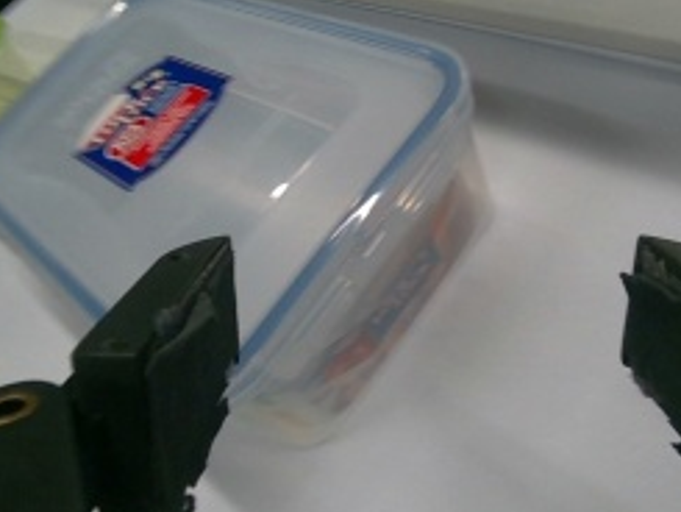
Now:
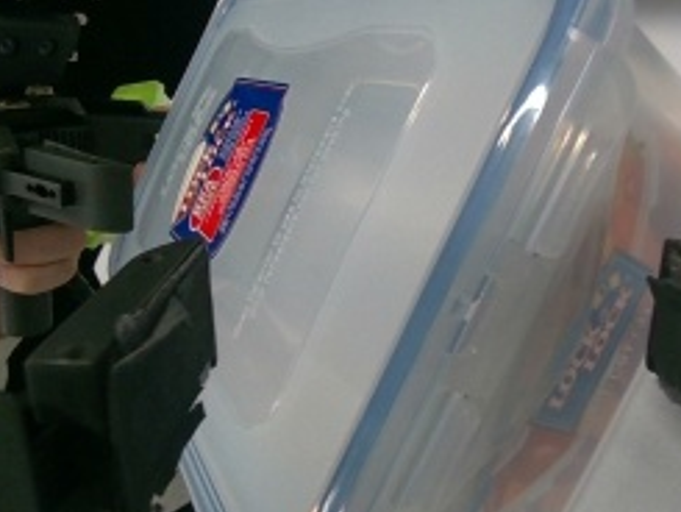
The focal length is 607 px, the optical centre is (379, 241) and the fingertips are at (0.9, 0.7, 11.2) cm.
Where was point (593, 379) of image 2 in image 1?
[396, 314]
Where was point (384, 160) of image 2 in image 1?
[311, 150]
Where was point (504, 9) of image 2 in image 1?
[409, 84]
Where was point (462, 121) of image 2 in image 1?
[370, 143]
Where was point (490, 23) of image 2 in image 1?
[399, 89]
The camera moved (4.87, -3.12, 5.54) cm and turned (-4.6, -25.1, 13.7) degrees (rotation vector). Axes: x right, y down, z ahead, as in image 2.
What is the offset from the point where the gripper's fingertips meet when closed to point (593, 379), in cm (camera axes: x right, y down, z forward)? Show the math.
Match in image 1: (396, 314)
Lens distortion: small
Without the rotation = (396, 314) rotated by (4.6, 25.1, -13.7) degrees = (694, 229)
Shift in y = 229 - 379 = -150 px
Pixels from centre = 229 - 241 = -12 px
Depth = (focal length * move down - pixels from centre * move ahead) / shift = (607 * (-3.12) - (-12) * 5.54) / (-150) = (-1893.84 - (-66.48)) / (-150) = -1827.36 / (-150) = 12.2 cm
Right of the camera = (x - centre x) * depth / focal length = (593 - 379) * 12.2 / 607 = 4.3 cm
Down from the camera = (y - centre y) * depth / focal length = (379 - 241) * 12.2 / 607 = 2.8 cm
From the fingertips = (right, down, depth) - fingertips = (4.3, 2.8, 12.2) - (0.9, 0.7, 11.2) = (3.4, 2.1, 1.0) cm
Between the fingers? no
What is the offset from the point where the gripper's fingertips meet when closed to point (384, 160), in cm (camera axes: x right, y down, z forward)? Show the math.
Match in image 1: (311, 150)
Lens distortion: small
Without the rotation = (311, 150) rotated by (4.6, 25.1, -13.7) degrees = (555, 81)
Shift in x = 555 - 384 = 171 px
Pixels from centre = 555 - 379 = 176 px
Depth = (focal length * move right - pixels from centre * move ahead) / shift = (607 * 4.87 - 176 * 5.54) / 171 = (2956.09 - 975.04) / 171 = 1981.05 / 171 = 11.6 cm
Right of the camera = (x - centre x) * depth / focal length = (384 - 379) * 11.6 / 607 = 0.1 cm
Down from the camera = (y - centre y) * depth / focal length = (160 - 241) * 11.6 / 607 = -1.5 cm
From the fingertips = (right, down, depth) - fingertips = (0.1, -1.5, 11.6) - (0.9, 0.7, 11.2) = (-0.8, -2.2, 0.4) cm
Between the fingers? no
